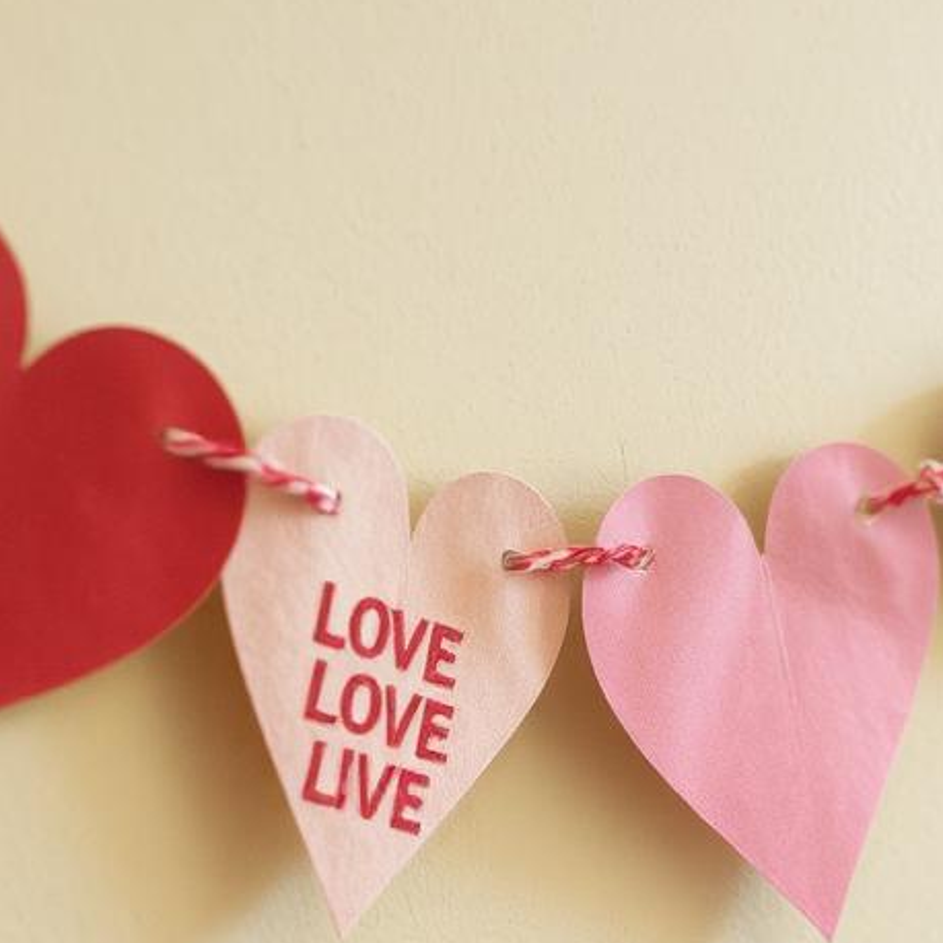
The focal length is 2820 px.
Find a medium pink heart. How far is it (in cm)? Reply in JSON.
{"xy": [386, 643], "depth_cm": 54.2}
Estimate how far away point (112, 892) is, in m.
0.538
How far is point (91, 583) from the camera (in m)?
0.517
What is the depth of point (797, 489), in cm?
58.6
